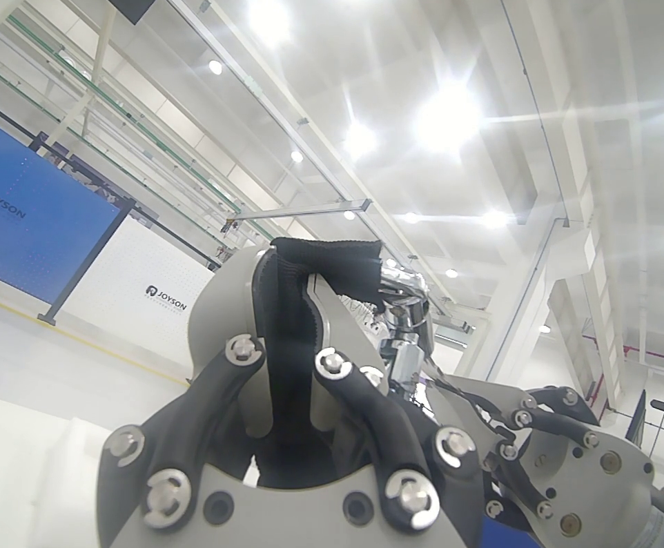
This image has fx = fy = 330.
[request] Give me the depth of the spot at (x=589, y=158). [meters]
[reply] Close to 4.03 m.
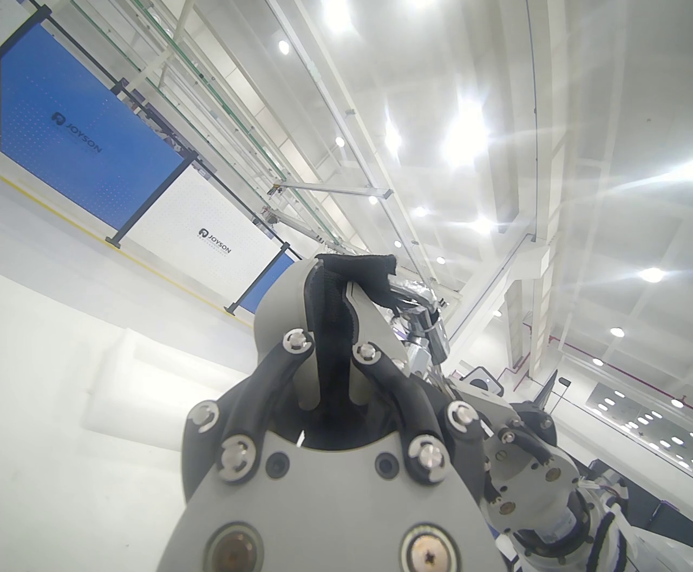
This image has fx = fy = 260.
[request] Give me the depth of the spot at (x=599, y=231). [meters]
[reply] Close to 3.72 m.
